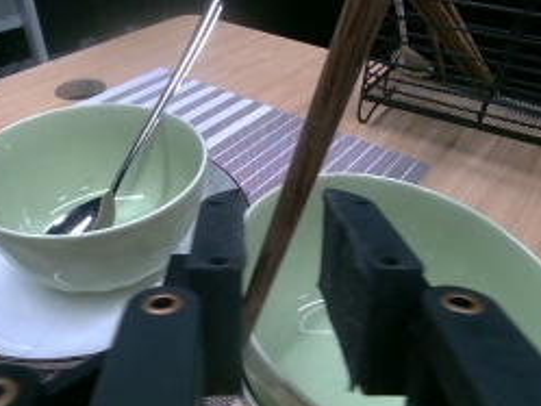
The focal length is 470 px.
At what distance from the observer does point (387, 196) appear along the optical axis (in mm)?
212

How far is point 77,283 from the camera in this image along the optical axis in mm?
221

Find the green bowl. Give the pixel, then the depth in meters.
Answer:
[85, 189], 0.284 meters

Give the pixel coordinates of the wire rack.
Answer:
(535,64)

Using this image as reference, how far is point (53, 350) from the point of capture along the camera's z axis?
0.723 feet

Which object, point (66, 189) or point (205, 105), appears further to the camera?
point (205, 105)

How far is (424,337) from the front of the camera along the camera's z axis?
0.070m

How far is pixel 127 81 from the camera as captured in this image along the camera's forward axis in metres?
0.476

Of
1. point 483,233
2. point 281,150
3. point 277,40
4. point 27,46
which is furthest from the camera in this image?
point 27,46

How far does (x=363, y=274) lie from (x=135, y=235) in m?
0.146

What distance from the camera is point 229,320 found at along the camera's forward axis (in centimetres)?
7.6

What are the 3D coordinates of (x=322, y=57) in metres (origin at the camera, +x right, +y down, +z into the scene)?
(0.058, -0.166, 0.544)

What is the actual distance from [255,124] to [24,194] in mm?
211

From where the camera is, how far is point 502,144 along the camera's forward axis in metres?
0.411

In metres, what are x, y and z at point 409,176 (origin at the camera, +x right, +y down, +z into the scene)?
(0.104, -0.020, 0.365)

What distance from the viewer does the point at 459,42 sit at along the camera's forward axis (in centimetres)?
37.6

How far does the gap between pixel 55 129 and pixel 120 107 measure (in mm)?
40

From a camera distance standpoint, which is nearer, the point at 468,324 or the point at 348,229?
the point at 468,324

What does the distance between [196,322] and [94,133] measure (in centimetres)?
24.4
